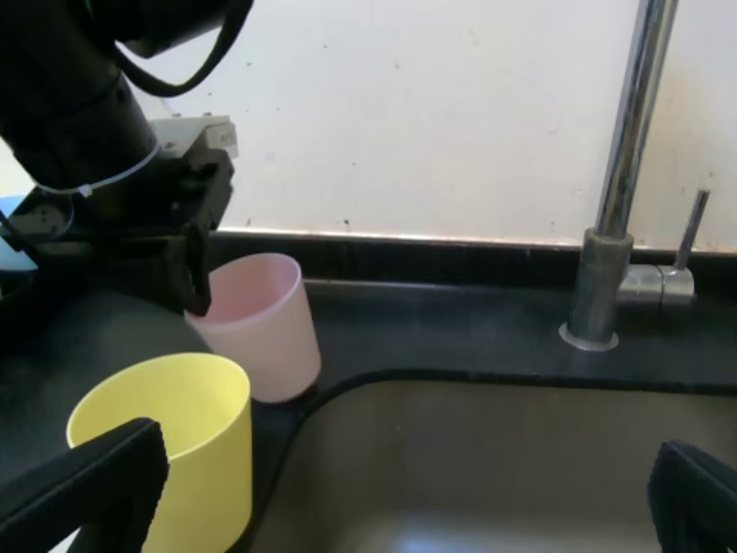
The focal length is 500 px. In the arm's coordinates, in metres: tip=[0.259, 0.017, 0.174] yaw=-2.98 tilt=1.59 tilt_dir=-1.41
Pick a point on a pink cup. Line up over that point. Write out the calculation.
Pink cup: pixel (264, 324)
Going straight down, the gripper lands: below the picture
Gap right in the picture ≈ -0.088 m
Gap up in the picture ≈ 0.177 m
Picture right, in the arm's axes = (cos(yaw), sin(yaw)) = (cos(-2.98), sin(-2.98)) = (-0.987, -0.161)
Picture up, in the arm's axes = (-sin(yaw), cos(yaw)) = (0.161, -0.987)
Move = gap right × picture right + gap up × picture up = -0.088 × (-0.987, -0.161) + 0.177 × (0.161, -0.987) = (0.115, -0.161) m
Goal = tip + move = (0.259, 0.017) + (0.115, -0.161) = (0.374, -0.144) m
Length of the move = √(0.115² + (-0.161)²) = 0.198 m
Lined up already (within 0.02 m)? 0.198 ≥ 0.02, so no
